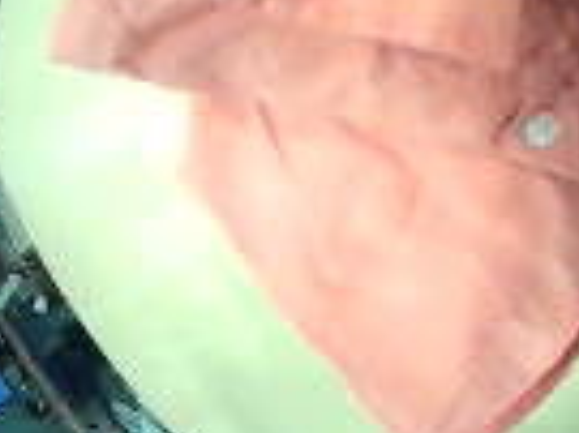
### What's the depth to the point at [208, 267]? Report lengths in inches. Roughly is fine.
9 inches

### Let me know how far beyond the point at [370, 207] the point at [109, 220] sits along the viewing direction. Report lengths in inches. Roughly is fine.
5 inches

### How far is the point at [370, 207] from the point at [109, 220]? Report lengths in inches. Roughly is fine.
9 inches

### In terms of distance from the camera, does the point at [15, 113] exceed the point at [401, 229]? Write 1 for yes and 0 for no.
1

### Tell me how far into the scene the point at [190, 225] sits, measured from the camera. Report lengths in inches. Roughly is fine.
8 inches

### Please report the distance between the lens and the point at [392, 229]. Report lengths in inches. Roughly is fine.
5 inches

